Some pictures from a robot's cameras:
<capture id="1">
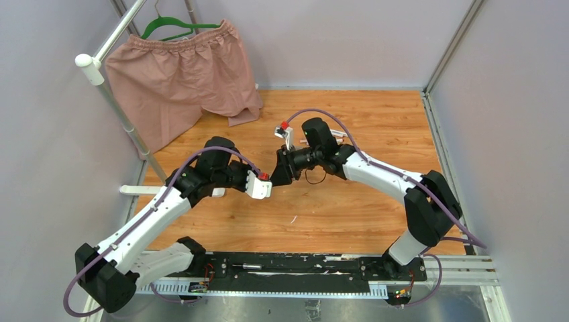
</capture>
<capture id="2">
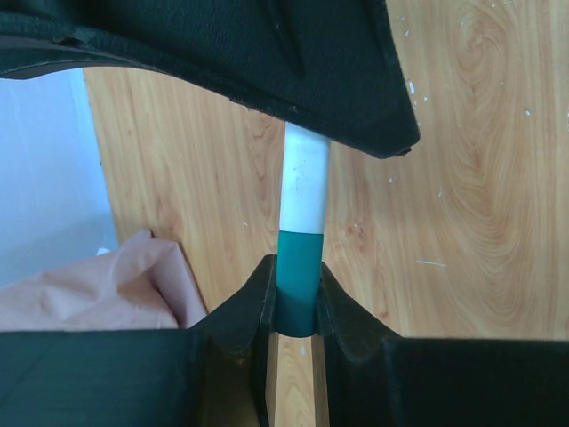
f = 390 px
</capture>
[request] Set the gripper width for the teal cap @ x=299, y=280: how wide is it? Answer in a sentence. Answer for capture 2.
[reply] That'd be about 1.2 centimeters.
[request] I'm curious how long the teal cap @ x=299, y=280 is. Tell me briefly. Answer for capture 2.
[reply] Somewhere around 3.0 centimeters.
